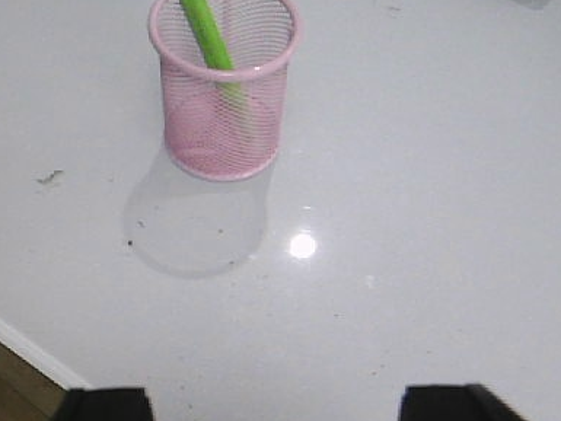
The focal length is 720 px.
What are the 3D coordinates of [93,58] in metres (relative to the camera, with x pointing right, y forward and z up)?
(-0.139, 0.539, 0.113)

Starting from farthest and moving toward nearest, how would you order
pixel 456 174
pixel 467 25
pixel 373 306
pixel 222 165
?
1. pixel 467 25
2. pixel 456 174
3. pixel 222 165
4. pixel 373 306

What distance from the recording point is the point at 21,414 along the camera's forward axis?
3.810 ft

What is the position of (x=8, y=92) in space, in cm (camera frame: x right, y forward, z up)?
(-19.4, 51.3, 8.4)

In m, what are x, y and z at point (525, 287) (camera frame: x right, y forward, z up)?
(0.153, 0.453, -0.048)

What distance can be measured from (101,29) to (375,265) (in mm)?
283

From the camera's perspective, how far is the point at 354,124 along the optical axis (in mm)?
522

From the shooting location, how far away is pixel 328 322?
426 mm

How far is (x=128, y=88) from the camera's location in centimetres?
52.5

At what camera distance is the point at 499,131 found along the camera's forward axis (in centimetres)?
53.0

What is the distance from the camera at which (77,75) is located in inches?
20.78

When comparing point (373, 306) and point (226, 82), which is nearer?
point (226, 82)

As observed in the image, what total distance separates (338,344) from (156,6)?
22.6 centimetres

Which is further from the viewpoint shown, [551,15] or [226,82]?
[551,15]

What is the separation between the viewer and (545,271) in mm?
461

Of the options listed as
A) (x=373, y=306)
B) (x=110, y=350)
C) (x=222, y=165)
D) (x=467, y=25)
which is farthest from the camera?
(x=467, y=25)

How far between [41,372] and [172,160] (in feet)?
0.542

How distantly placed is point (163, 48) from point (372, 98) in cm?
18.7

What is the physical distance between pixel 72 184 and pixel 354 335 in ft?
0.683

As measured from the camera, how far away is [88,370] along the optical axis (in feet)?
1.297

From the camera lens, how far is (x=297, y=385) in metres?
0.401

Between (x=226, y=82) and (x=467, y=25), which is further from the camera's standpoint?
(x=467, y=25)

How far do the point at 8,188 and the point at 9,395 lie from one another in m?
0.833
